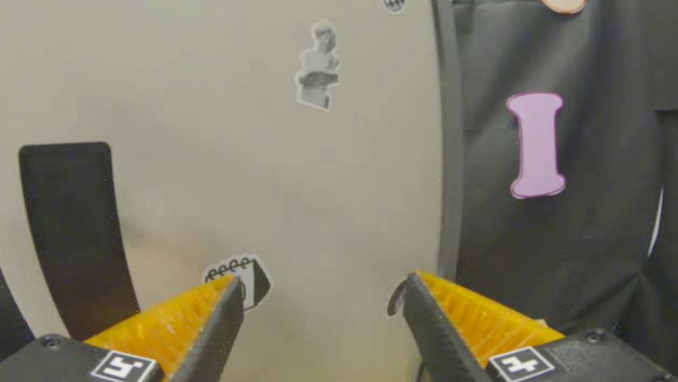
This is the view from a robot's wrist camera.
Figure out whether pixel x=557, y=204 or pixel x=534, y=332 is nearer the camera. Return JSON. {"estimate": "pixel x=534, y=332"}
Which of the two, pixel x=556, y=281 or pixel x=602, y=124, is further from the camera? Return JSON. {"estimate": "pixel x=556, y=281"}
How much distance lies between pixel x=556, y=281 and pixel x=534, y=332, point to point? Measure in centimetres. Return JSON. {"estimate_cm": 105.7}
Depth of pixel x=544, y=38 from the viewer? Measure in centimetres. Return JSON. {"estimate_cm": 76.1}
